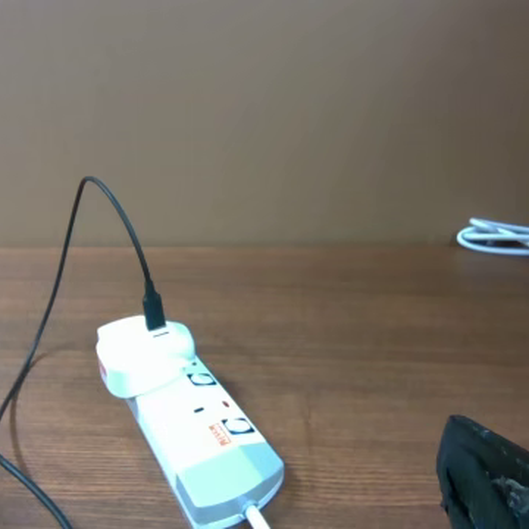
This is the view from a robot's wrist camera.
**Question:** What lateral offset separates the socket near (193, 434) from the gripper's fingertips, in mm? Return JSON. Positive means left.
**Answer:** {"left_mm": 12}

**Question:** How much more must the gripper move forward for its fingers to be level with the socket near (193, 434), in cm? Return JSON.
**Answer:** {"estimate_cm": 16.1}

